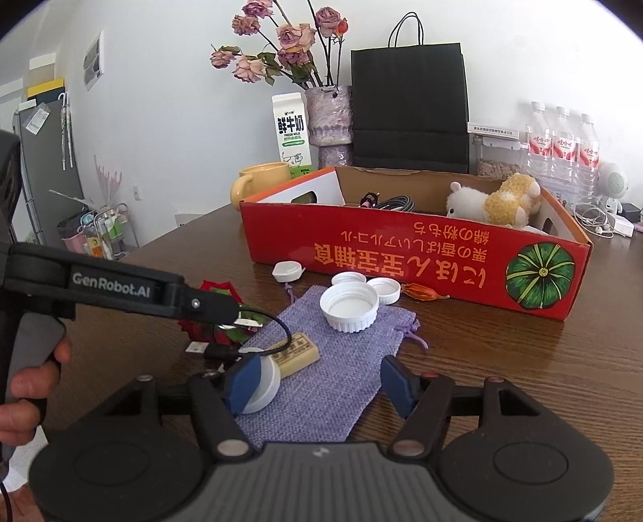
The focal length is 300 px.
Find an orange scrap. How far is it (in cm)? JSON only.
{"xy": [424, 292], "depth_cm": 23.2}
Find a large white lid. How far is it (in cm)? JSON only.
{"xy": [349, 306], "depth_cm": 21.2}
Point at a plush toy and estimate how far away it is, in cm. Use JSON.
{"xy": [492, 199], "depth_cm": 30.4}
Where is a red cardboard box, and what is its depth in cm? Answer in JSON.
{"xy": [402, 261], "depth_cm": 23.8}
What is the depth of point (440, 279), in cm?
23.0
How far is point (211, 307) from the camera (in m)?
0.14
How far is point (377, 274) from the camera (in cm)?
25.7
